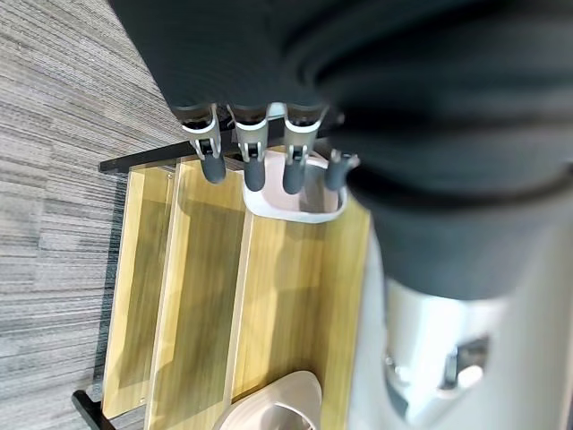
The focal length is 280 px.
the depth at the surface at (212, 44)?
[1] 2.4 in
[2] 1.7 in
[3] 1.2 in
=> [1] 2.4 in
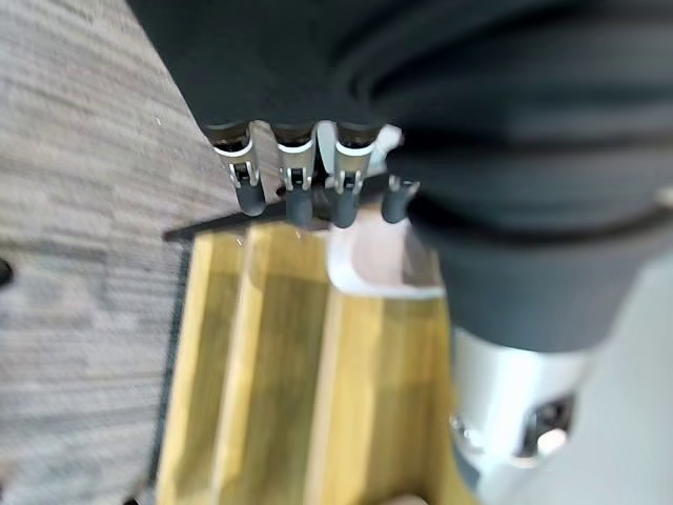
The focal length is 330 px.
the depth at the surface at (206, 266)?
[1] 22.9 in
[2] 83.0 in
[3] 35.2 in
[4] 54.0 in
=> [1] 22.9 in
